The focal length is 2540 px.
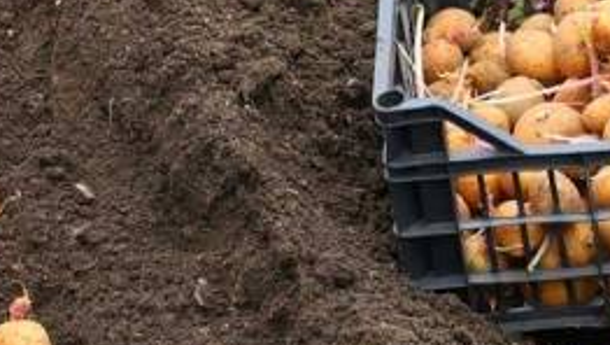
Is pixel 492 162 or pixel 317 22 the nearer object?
pixel 492 162

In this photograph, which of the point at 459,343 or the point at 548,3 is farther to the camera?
the point at 548,3

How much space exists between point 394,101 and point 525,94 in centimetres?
45

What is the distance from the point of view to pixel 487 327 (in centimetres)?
404

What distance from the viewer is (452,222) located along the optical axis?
3.99m

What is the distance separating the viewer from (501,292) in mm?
4092

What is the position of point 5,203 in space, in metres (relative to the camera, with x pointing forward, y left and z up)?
(4.36, 0.51, -0.05)

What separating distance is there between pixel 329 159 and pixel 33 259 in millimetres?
540

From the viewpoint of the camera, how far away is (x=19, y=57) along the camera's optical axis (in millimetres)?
4670

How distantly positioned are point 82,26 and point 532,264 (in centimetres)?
101

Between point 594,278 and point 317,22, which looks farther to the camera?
point 317,22

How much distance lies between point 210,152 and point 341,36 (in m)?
0.64

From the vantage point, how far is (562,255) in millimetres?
4053

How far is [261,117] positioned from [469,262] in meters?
0.49

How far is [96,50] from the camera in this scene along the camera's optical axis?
454 cm

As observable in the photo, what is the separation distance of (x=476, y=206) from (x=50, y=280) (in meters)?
0.71

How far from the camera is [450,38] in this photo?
449 centimetres

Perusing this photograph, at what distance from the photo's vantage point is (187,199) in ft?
14.0

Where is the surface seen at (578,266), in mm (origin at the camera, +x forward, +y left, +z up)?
(4060, -438, -151)

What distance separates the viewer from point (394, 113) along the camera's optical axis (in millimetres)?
3869

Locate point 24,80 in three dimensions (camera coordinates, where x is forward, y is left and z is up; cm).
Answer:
(462, 51, 17)
